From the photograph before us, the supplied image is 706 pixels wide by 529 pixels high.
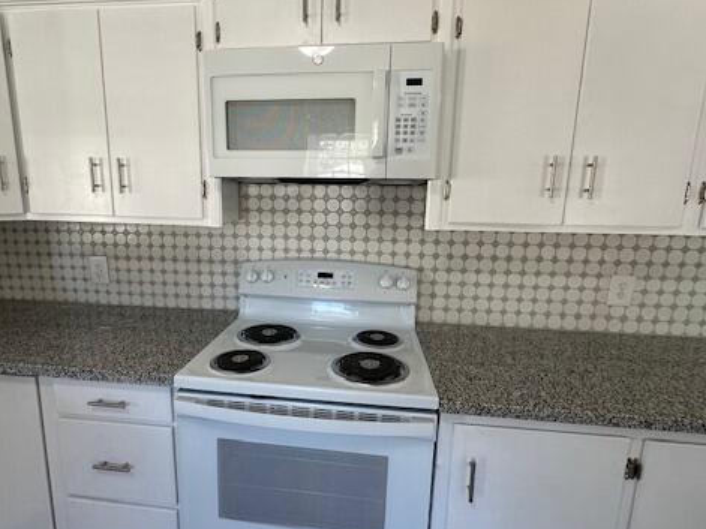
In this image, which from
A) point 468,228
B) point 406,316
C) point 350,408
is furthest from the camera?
point 406,316

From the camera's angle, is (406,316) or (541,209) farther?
(406,316)

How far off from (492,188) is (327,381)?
82 centimetres

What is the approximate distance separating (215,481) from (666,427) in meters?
1.31

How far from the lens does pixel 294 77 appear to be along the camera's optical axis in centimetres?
133

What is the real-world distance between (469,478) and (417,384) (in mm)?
306

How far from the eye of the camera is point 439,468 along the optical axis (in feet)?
4.32

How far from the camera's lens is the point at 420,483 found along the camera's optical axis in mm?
1302

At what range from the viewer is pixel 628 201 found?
4.71 feet

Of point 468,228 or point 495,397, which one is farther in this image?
point 468,228

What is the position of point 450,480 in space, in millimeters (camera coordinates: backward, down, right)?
(-1321, 642, 285)

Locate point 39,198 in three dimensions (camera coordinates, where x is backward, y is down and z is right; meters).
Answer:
(-1.57, -0.25, -1.21)

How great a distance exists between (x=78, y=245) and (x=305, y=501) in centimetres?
151

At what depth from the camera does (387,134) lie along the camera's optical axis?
133 cm

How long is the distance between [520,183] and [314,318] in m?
0.95

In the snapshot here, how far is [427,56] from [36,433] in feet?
5.93

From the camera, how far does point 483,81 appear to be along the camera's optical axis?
54.6 inches

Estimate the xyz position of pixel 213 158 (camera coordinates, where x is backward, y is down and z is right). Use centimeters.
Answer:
(-141, -36, -47)

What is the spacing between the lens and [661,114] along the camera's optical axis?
137 centimetres

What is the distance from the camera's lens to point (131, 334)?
5.39 feet

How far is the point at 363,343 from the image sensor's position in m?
1.63

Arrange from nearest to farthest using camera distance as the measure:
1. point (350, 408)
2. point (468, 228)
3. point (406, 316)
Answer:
1. point (350, 408)
2. point (468, 228)
3. point (406, 316)

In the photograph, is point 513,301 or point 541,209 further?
point 513,301
